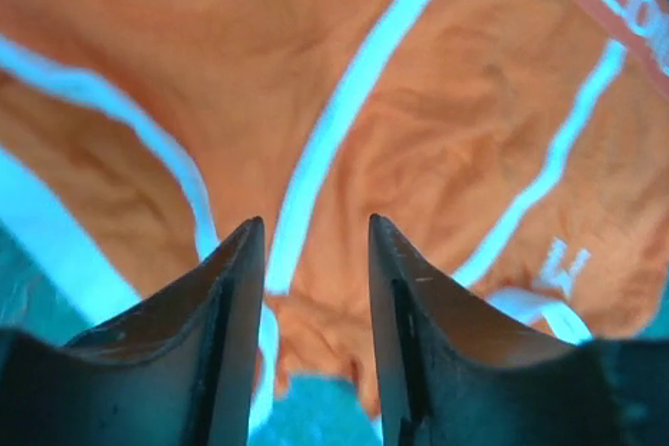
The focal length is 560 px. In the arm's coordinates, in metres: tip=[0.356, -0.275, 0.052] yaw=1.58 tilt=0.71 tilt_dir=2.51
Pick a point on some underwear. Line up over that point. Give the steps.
Underwear: pixel (200, 23)
Where the gripper would land: (257, 177)
Offset right in the image ≈ -0.016 m
Offset up in the image ≈ 0.050 m
Image right, in the arm's axes = (cos(yaw), sin(yaw)) = (cos(1.58), sin(1.58)) = (-0.009, 1.000)
Image up, in the arm's axes = (-sin(yaw), cos(yaw)) = (-1.000, -0.009)
Move = offset right × image right + offset up × image up = -0.016 × (-0.009, 1.000) + 0.050 × (-1.000, -0.009) = (-0.050, -0.016) m
New position = tip + move = (0.356, -0.275) + (-0.050, -0.016) = (0.306, -0.291) m
Distance to move = √((-0.050)² + (-0.016)²) = 0.052 m
Lined up to begin with (within 0.02 m)? 0.052 ≥ 0.02, so no
